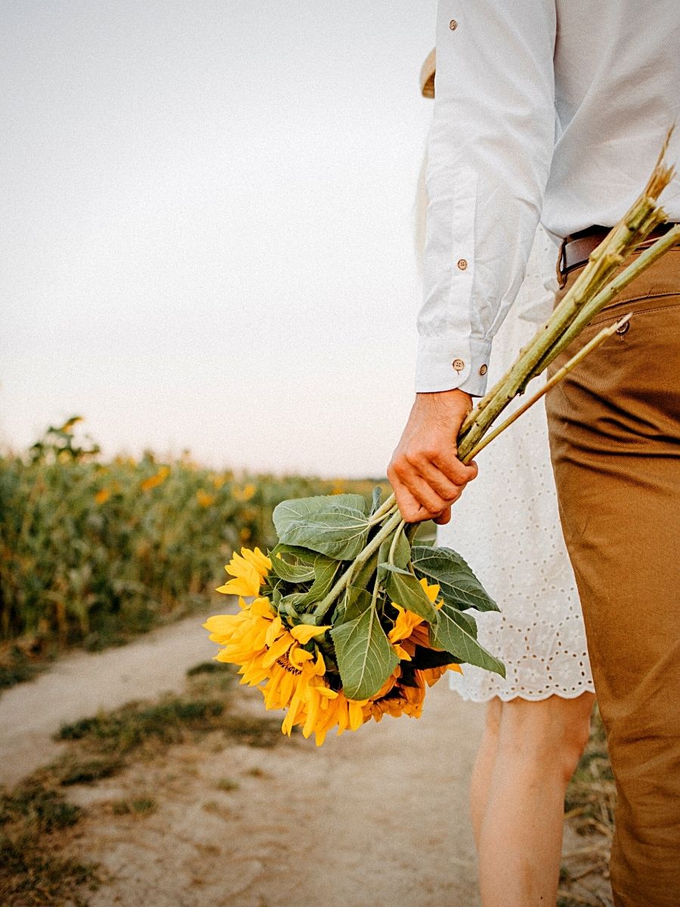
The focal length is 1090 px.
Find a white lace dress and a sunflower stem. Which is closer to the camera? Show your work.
White lace dress: pixel (520, 534), depth ≈ 164.5 cm
Sunflower stem: pixel (551, 384), depth ≈ 112.1 cm
Comparison: 112.1 < 164.5
Answer: sunflower stem
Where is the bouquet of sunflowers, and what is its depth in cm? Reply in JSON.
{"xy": [349, 616], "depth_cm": 123.8}
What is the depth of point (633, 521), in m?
1.227
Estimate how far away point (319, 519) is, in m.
1.294
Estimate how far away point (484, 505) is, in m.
1.687
